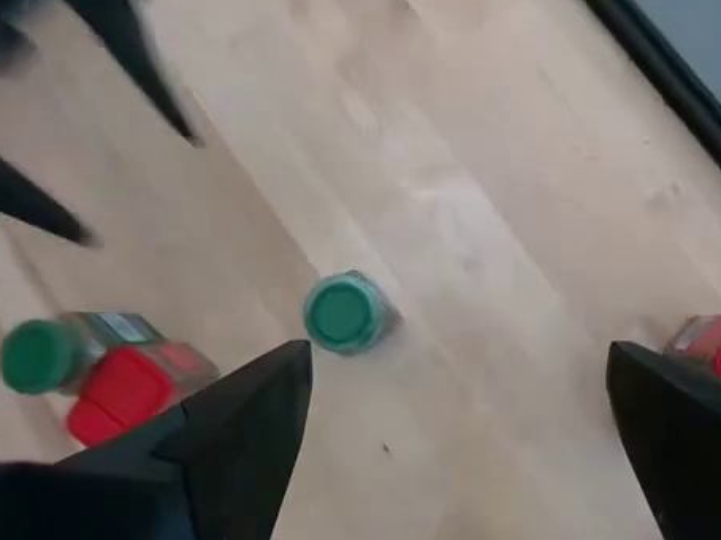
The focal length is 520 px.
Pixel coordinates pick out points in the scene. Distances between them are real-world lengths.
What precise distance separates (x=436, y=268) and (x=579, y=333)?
11.8 cm

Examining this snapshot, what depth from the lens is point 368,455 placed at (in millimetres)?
387

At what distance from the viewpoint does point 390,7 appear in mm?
417

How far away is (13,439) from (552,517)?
42.2 cm

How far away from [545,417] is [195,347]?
10.78 inches

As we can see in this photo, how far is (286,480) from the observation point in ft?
0.303

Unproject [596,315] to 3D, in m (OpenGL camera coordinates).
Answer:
(0.177, -0.034, -0.369)

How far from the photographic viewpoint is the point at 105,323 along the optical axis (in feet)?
1.209

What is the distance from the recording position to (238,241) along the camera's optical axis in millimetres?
418

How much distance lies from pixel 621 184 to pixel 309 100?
25.4 cm

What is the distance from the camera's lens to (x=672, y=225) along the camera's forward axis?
366mm

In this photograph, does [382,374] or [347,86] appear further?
[347,86]

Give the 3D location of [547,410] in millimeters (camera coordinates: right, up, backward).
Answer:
(139, -105, -369)

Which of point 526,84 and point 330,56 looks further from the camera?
point 330,56

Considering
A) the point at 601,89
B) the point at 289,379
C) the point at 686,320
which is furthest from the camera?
the point at 601,89

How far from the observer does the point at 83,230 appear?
243 millimetres

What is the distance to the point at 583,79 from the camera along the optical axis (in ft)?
1.269

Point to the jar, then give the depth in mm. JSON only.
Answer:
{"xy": [343, 314], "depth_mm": 294}
